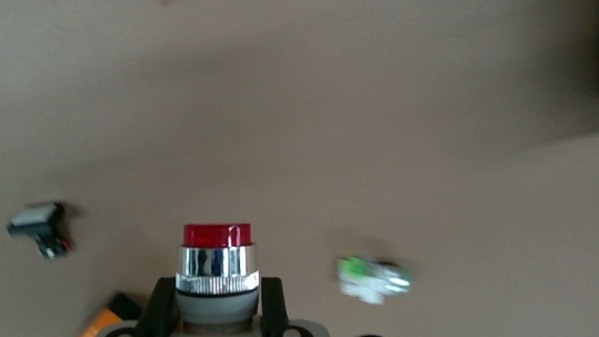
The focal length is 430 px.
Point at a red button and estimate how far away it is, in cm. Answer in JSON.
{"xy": [200, 235], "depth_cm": 14.4}
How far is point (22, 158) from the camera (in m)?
0.454
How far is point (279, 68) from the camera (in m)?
0.392
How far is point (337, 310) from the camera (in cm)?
48.0
